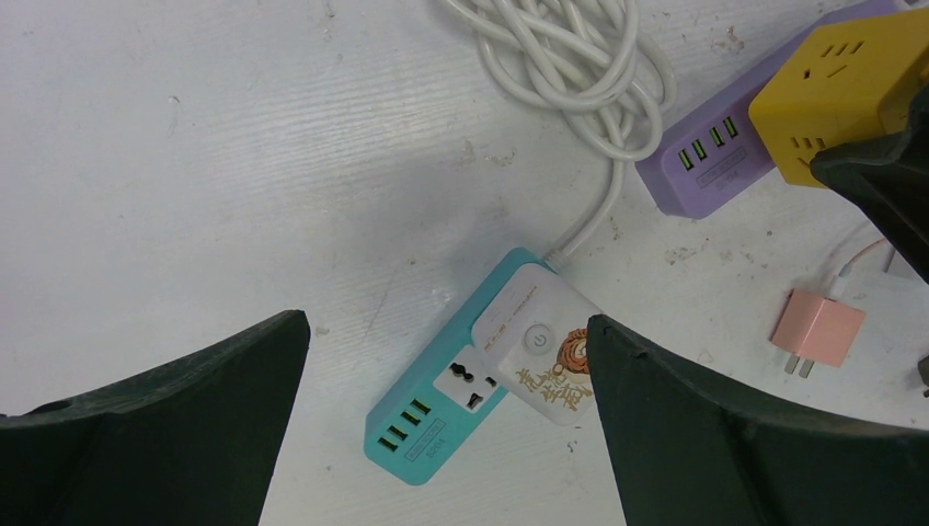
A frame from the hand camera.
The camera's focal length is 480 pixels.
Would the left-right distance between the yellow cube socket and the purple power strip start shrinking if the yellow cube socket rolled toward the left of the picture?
yes
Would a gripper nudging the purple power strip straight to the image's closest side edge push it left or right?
right
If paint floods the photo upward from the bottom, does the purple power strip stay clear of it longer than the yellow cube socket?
no
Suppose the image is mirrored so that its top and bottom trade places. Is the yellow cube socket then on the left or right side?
right
